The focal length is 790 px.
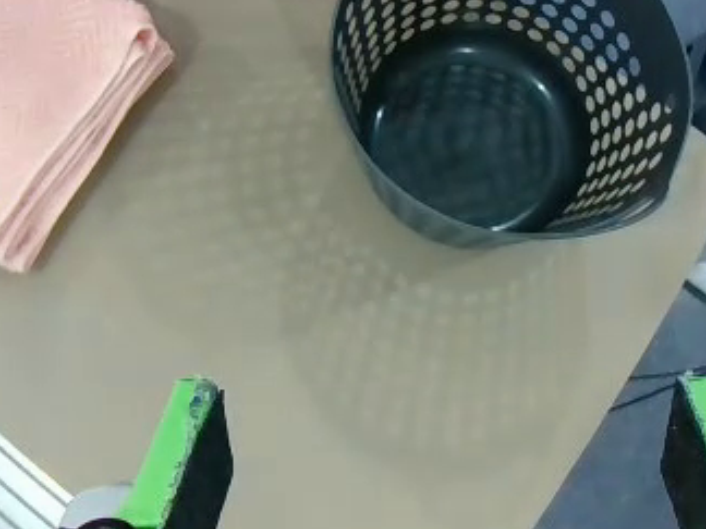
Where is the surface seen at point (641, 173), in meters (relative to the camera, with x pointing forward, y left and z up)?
(0.551, -0.213, 0.066)

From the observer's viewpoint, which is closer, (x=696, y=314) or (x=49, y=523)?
(x=49, y=523)

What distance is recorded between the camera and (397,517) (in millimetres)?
642

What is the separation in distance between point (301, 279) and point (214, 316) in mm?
81

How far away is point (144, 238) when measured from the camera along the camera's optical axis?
0.669 meters

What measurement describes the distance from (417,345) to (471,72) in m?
0.248

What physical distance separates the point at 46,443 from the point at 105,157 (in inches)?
10.13

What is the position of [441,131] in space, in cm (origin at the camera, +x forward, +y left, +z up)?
(68.2, -7.7, 11.7)

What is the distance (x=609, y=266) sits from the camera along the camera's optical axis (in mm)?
673

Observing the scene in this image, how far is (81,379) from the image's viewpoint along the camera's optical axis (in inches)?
25.65

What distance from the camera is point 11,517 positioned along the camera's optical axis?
0.772 meters

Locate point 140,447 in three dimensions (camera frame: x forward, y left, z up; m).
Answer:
(0.646, 0.182, -0.157)

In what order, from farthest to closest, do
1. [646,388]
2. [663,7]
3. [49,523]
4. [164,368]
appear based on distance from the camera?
[646,388]
[49,523]
[164,368]
[663,7]

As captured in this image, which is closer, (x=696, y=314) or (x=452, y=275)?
(x=452, y=275)

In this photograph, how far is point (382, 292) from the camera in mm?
667

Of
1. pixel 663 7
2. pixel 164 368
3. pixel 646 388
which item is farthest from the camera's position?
pixel 646 388

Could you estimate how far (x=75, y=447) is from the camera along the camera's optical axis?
644 millimetres

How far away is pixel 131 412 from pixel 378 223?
268mm

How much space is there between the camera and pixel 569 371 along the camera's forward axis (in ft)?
2.169

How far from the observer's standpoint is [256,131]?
68.3 centimetres

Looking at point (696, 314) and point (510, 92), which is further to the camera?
point (696, 314)

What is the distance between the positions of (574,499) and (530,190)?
111.0 centimetres

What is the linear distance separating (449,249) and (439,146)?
91mm
